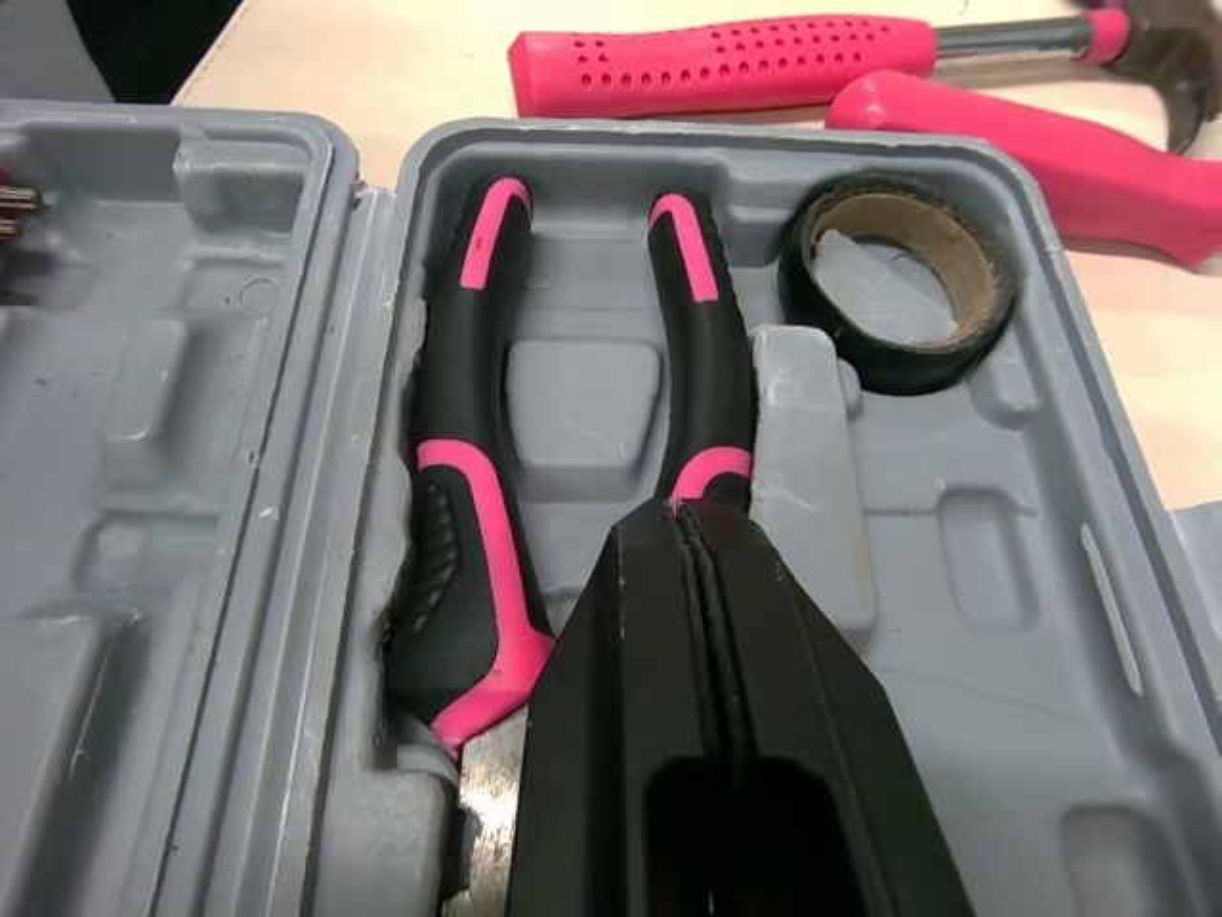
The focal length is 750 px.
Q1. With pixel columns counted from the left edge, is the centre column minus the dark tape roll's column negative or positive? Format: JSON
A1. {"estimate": "negative"}

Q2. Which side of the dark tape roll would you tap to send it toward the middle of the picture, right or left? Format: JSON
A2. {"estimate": "right"}

